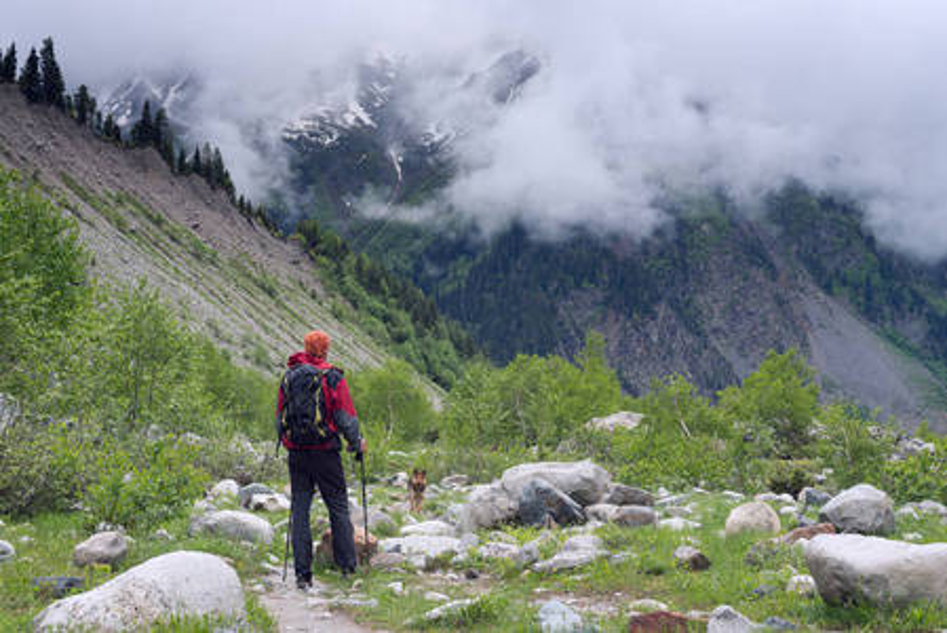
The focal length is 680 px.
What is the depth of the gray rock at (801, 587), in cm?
817.2
